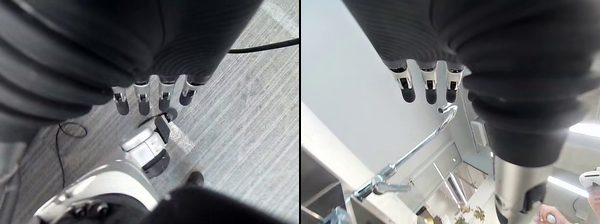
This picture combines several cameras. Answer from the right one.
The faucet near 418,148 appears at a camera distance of 50.6 centimetres.
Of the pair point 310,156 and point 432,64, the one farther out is point 310,156.
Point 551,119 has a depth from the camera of 5.7 centimetres.
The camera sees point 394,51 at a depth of 8.6 centimetres.
